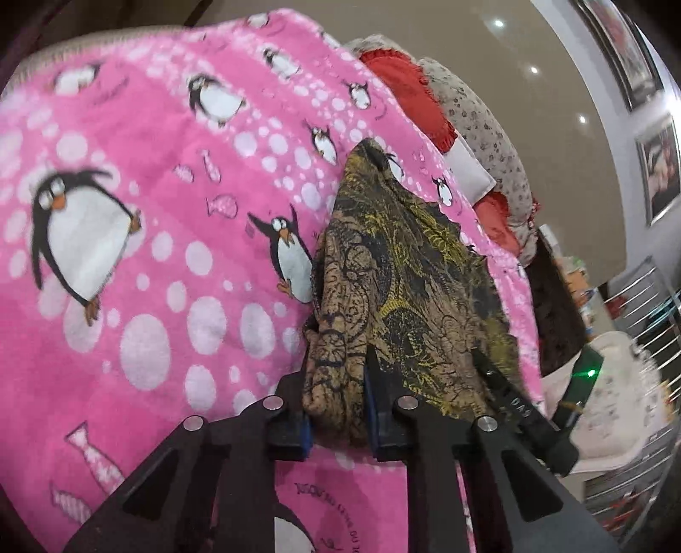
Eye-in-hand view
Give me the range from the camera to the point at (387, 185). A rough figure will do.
Approximately 24 centimeters.

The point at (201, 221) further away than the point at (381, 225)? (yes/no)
No.

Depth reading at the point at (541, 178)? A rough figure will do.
Approximately 105 centimeters.

